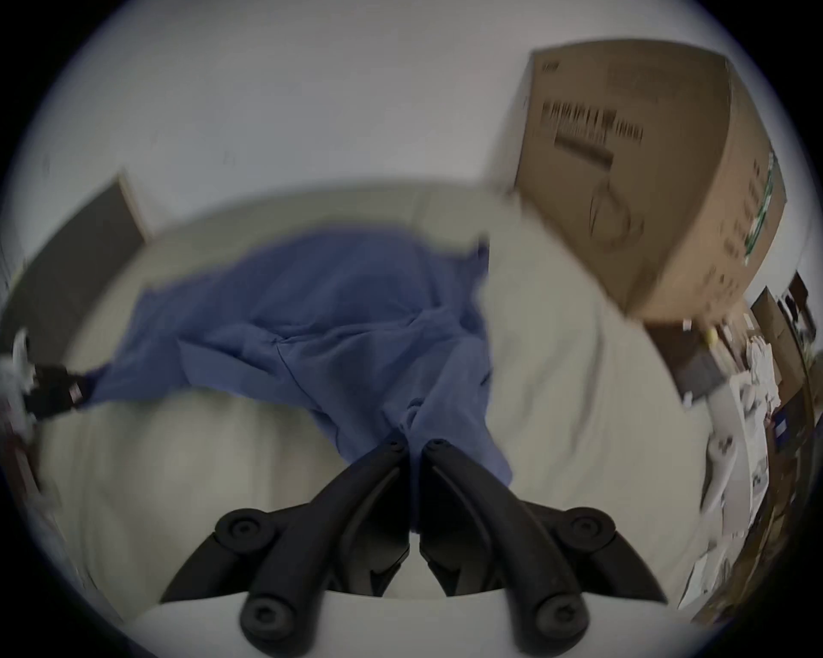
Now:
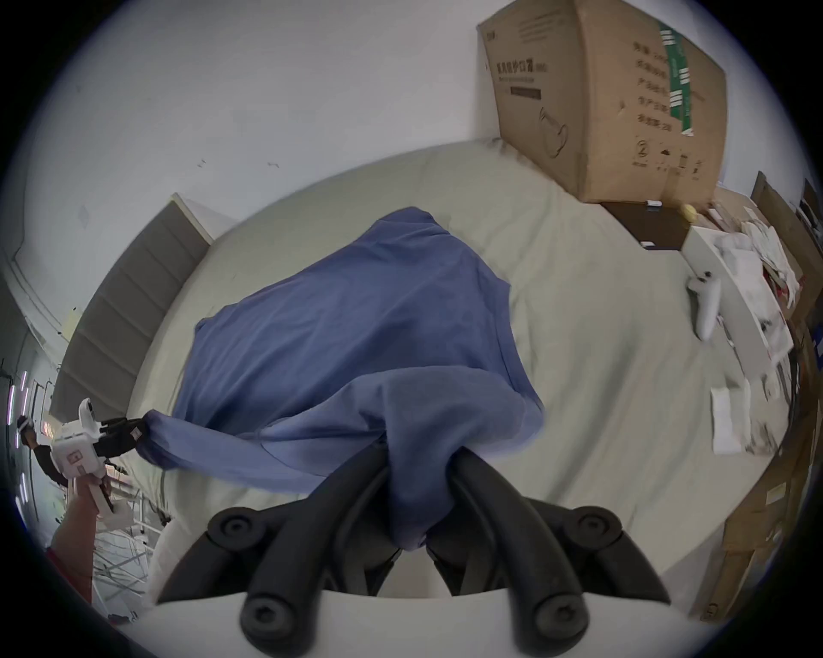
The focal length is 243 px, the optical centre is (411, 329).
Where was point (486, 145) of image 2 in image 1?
[501, 197]
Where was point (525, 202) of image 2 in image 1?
[572, 320]
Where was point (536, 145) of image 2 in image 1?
[574, 217]
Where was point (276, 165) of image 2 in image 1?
[232, 159]
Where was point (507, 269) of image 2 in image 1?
[553, 483]
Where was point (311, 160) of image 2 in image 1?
[275, 160]
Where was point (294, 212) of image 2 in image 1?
[230, 232]
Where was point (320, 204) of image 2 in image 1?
[264, 230]
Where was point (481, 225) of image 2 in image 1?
[515, 365]
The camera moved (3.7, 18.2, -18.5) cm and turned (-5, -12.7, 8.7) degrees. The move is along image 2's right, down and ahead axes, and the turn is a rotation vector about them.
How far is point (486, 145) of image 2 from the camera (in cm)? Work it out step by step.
Same point in image 1: (501, 197)
Lens distortion: too large to triangulate
Depth by eye ≈ 66.3 cm
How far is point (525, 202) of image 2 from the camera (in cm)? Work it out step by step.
Same point in image 1: (572, 320)
Lens distortion: too large to triangulate
Depth by eye ≈ 40.8 cm
